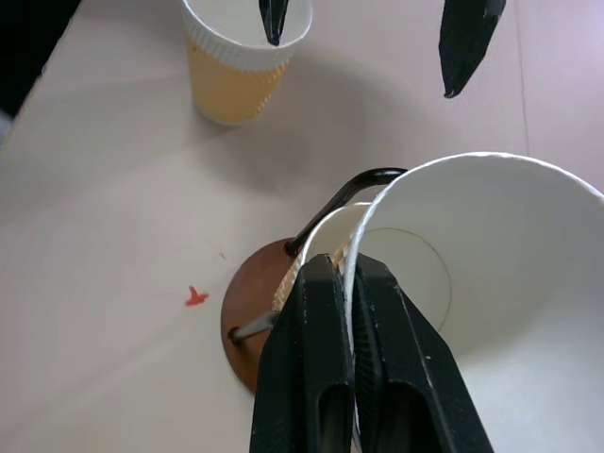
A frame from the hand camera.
<question>Need to know the nearer one: point (x=310, y=274) or point (x=157, y=381).</question>
<answer>point (x=310, y=274)</answer>
<question>Need to know the nearer one: point (x=491, y=300) or point (x=122, y=295).</question>
<answer>point (x=491, y=300)</answer>
<question>Need to know the nearer one: point (x=552, y=69) or point (x=24, y=148).</question>
<answer>point (x=24, y=148)</answer>
<question>What's the spatial distance between point (x=157, y=381) and point (x=552, y=69) in inches? No need to be exact.</question>
<answer>19 inches</answer>
